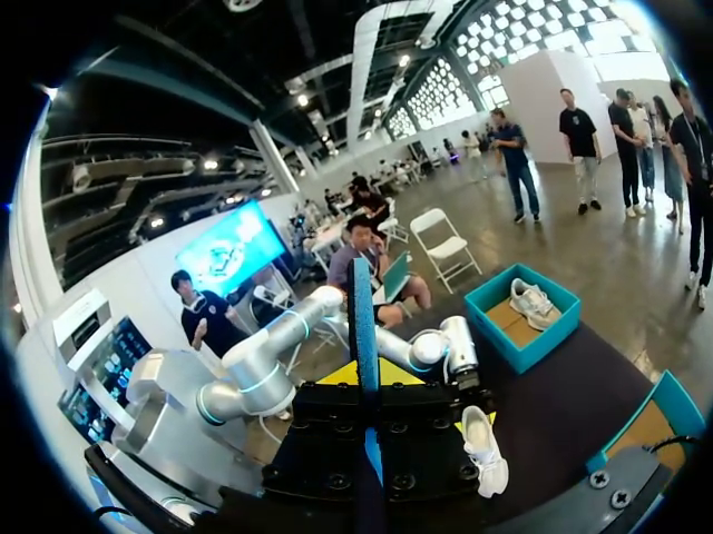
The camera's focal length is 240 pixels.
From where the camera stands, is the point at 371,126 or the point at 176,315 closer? the point at 176,315
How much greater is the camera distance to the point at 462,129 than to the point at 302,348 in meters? 3.20 m
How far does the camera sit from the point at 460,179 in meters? 5.91 m
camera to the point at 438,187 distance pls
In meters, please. 6.26 m
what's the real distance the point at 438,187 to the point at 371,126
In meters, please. 3.01 m
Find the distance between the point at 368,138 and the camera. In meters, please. 6.67 m
